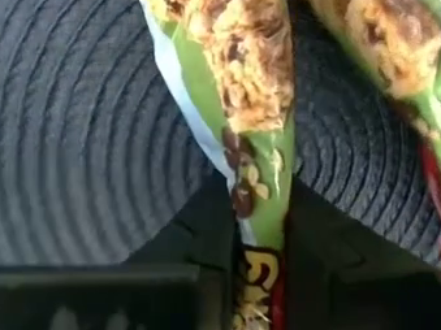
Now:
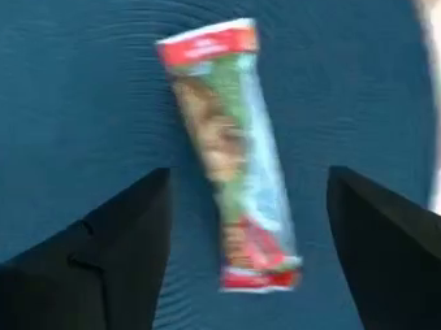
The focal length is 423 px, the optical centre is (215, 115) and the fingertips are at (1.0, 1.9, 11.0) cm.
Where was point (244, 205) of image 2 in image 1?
out of view
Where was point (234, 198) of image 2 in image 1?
out of view
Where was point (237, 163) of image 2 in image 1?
[428, 53]
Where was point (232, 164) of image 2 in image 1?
[418, 59]
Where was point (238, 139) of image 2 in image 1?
[419, 6]
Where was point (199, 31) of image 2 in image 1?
out of view
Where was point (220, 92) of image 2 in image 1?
out of view
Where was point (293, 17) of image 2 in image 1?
out of view
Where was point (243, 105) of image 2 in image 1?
out of view
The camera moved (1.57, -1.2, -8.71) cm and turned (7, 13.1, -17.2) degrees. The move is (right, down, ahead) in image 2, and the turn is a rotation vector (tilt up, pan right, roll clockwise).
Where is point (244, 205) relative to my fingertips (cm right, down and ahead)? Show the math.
Match in image 1: out of view, so can't triangulate
Depth ≈ 19.7 cm
Right of the camera = (x - centre x) · depth / focal length = (244 - 215) · 19.7 / 423 = 1.4 cm
Down from the camera = (y - centre y) · depth / focal length = (205 - 115) · 19.7 / 423 = 4.2 cm
From the fingertips = (right, down, depth) - fingertips = (1.4, 4.2, 19.7) - (1.0, 1.9, 11.0) = (0.4, 2.3, 8.7) cm
Between the fingers? no
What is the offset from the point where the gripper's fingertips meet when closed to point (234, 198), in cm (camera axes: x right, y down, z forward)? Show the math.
Match in image 1: out of view, so can't triangulate
Depth ≈ 19.5 cm
Right of the camera = (x - centre x) · depth / focal length = (234 - 215) · 19.5 / 423 = 0.9 cm
Down from the camera = (y - centre y) · depth / focal length = (198 - 115) · 19.5 / 423 = 3.8 cm
From the fingertips = (right, down, depth) - fingertips = (0.9, 3.8, 19.5) - (1.0, 1.9, 11.0) = (-0.1, 1.9, 8.5) cm
Between the fingers? no
